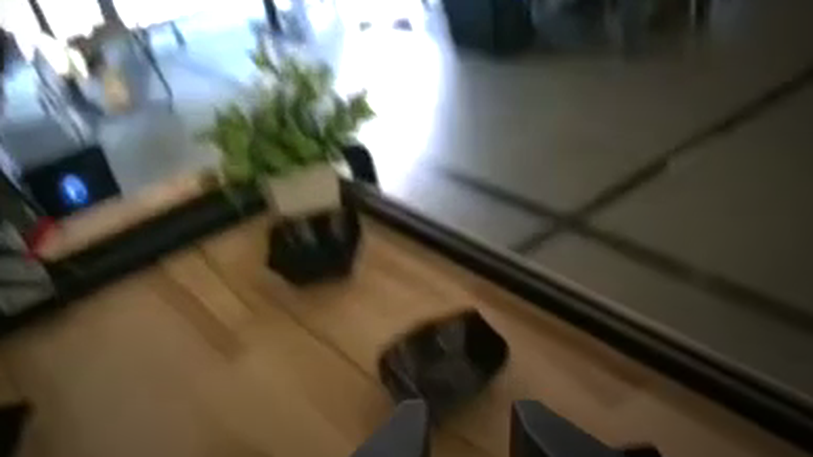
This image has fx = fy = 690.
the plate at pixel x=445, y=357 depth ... 47.2 centimetres
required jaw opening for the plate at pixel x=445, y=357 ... 8.5 centimetres
